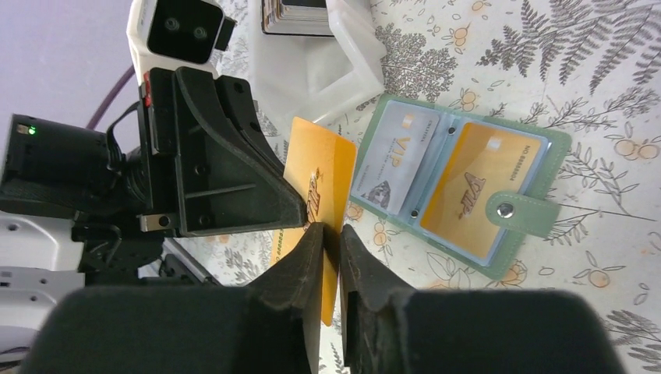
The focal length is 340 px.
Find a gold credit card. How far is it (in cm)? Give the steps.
Location: (492, 157)
Opposite edges: (451, 242), (506, 129)
Size in pixels = √((506 − 451)² + (242 − 129)²) = 126 px
Physical size ≈ 8.7 cm
Depth = focal length × physical size / size in pixels = 340 × 8.7 / 126 = 23.5 cm
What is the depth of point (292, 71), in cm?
37.9
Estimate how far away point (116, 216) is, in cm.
26.9
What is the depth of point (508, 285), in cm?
21.9
